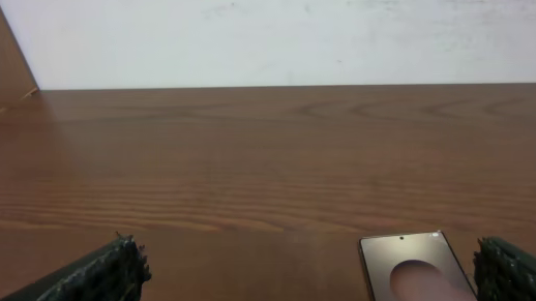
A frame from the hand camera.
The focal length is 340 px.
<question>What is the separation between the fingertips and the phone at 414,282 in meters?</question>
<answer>Around 0.210m.</answer>
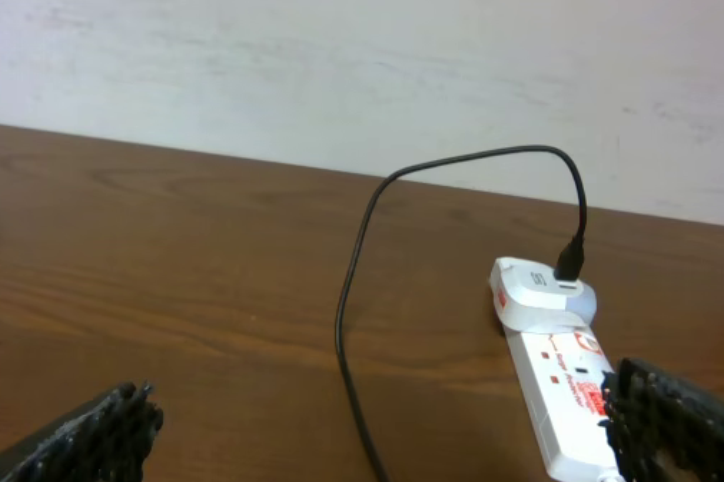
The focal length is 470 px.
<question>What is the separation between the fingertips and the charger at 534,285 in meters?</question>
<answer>Around 0.270m.</answer>
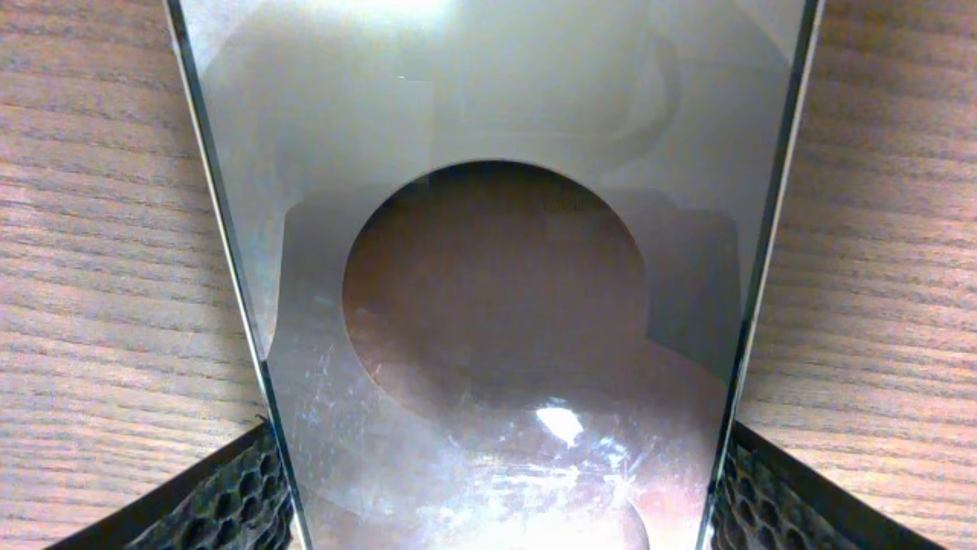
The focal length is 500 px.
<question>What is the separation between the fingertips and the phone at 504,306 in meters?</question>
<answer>Around 0.033m.</answer>
